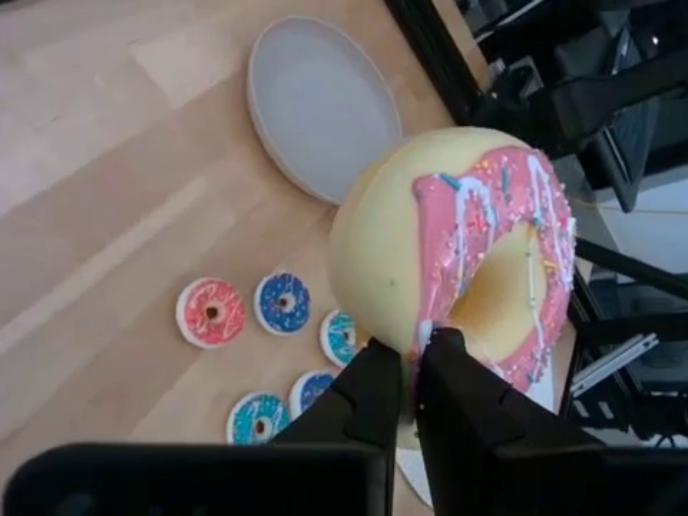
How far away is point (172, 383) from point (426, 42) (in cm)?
51.9

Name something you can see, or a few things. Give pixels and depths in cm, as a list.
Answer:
- donut (470, 251): 9.9 cm

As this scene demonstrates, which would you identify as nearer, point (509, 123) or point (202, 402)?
point (202, 402)

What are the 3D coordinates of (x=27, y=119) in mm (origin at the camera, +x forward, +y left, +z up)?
(286, 191, 84)

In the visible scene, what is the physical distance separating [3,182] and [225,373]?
180 mm

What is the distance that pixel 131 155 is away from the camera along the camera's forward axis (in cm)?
32.5

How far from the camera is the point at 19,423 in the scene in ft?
0.829

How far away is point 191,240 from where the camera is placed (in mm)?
341

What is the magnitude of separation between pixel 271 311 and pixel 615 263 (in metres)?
0.521

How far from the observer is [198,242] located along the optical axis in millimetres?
344

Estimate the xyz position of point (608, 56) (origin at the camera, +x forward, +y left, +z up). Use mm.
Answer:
(830, -484, 369)

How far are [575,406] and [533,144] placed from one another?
507 mm

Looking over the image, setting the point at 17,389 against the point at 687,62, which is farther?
the point at 687,62

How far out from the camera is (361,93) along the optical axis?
50.0 centimetres

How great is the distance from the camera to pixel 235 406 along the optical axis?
0.332 meters

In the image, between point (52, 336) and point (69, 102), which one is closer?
point (52, 336)

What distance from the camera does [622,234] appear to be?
262.0 centimetres

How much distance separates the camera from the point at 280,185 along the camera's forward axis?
40.6 centimetres
